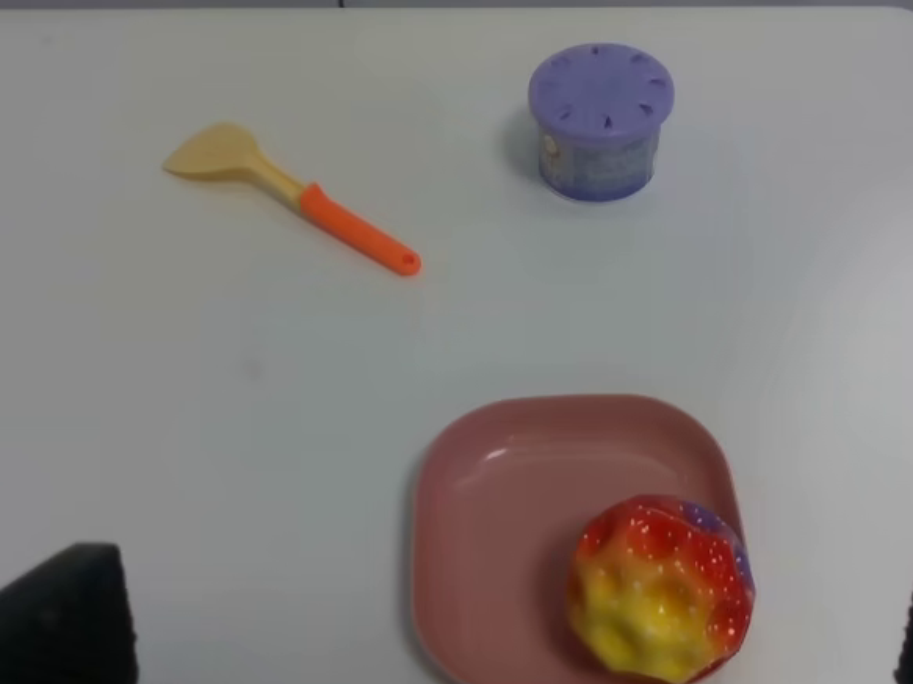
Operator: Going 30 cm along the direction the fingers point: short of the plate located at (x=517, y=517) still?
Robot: No.
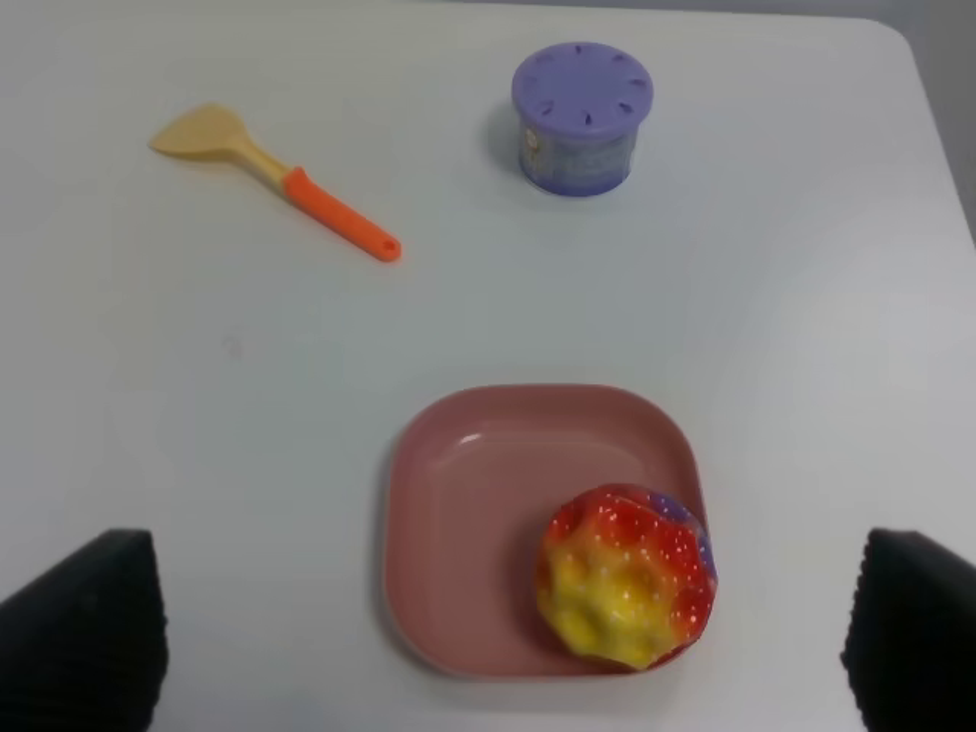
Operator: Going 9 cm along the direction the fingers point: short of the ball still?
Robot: Yes.
